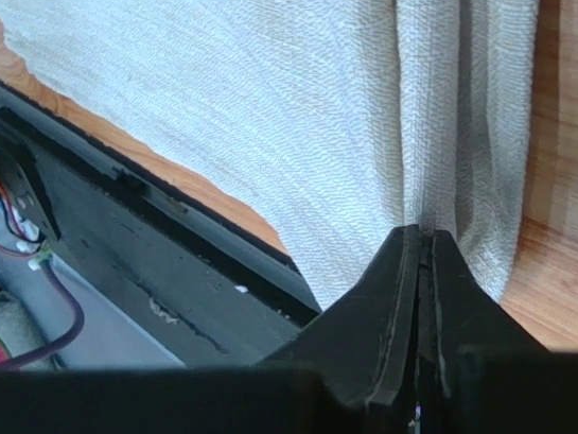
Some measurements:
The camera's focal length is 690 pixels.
**How far into the scene is the surface at (x=32, y=96), counting from the camera? Give it in centimetres.**
39.1

**Give me the difference in range between the surface at (x=15, y=104) and the surface at (x=326, y=178), the first being farther. Give it in centimetres.**
24.4

**Compare the surface at (x=29, y=203) with the surface at (x=525, y=50): which one is closer to the camera?**
surface at (x=525, y=50)

**Tell me whether the surface at (x=16, y=98) is closer to the camera than the surface at (x=465, y=402). (yes/no)**
no

